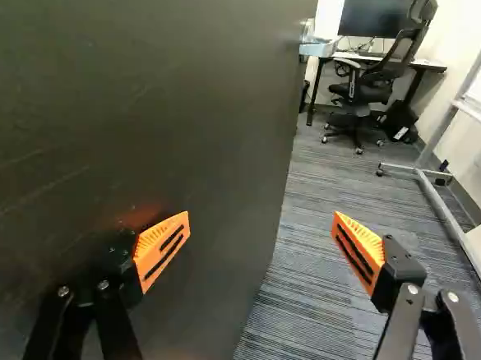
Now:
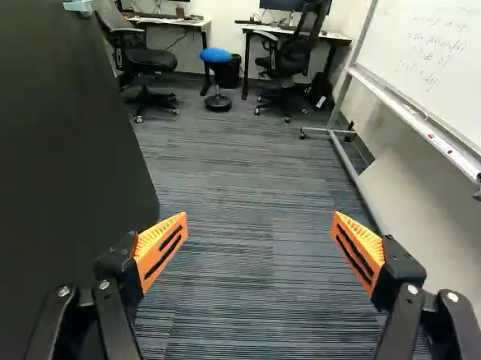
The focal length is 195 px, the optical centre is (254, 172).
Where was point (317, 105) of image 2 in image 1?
[396, 137]
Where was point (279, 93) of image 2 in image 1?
[351, 121]
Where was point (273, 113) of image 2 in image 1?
[342, 143]
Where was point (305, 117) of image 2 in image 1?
[381, 149]
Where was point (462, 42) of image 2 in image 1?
out of view
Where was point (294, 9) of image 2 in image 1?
[379, 35]
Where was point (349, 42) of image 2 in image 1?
[444, 69]
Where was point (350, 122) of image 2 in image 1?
[443, 160]
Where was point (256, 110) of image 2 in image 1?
[323, 138]
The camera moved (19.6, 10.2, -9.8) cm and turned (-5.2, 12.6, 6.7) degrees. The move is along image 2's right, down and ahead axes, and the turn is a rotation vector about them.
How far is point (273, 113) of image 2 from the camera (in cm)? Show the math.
Match in image 1: (342, 143)
Lens distortion: small
Corrected for the turn = (342, 143) rotated by (5.2, -12.6, -6.7) degrees = (291, 120)
Shift in x = 291 - 273 = 18 px
Pixels from centre = 291 - 254 = 37 px
Depth = (focal length × move right - pixels from centre × move ahead) / shift = (195 × 19.6 - 37 × (-9.8)) / 18 = (3822 - (-362.6)) / 18 = 4184.6 / 18 = 232.5 cm
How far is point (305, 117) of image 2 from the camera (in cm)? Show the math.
Match in image 1: (381, 149)
Lens distortion: small
Corrected for the turn = (381, 149) rotated by (5.2, -12.6, -6.7) degrees = (324, 123)
Shift in x = 324 - 305 = 19 px
Pixels from centre = 324 - 254 = 70 px
Depth = (focal length × move right - pixels from centre × move ahead) / shift = (195 × 19.6 - 70 × (-9.8)) / 19 = (3822 - (-686)) / 19 = 4508 / 19 = 237.3 cm
